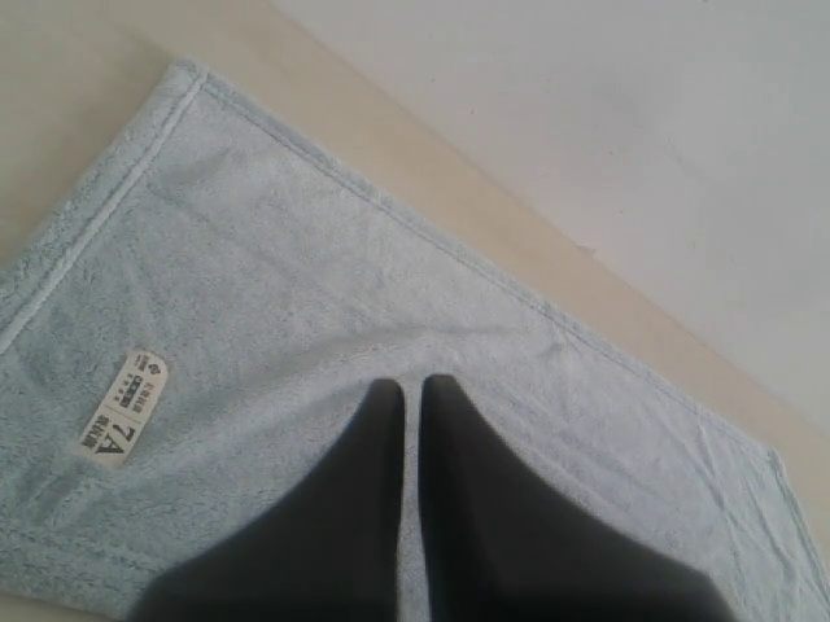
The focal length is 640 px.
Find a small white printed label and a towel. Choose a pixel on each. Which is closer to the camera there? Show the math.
Small white printed label: pixel (110, 434), depth ≈ 27.4 cm
Towel: pixel (217, 246), depth ≈ 37.8 cm
Depths: 27.4 < 37.8
Closer: small white printed label
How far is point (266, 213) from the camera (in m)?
0.425
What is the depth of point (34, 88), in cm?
36.6
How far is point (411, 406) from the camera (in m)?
0.110
